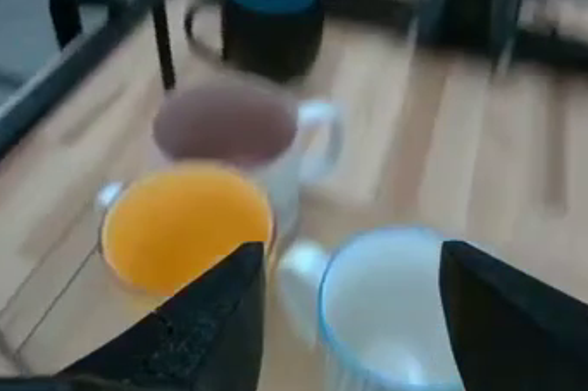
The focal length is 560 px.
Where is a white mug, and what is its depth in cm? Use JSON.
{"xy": [231, 121], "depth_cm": 38.9}
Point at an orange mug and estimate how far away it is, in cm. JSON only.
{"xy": [188, 211], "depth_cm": 29.9}
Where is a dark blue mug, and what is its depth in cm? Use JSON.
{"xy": [273, 12], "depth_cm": 50.3}
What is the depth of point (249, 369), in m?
0.088
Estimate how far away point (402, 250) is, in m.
0.291
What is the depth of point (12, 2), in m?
2.184
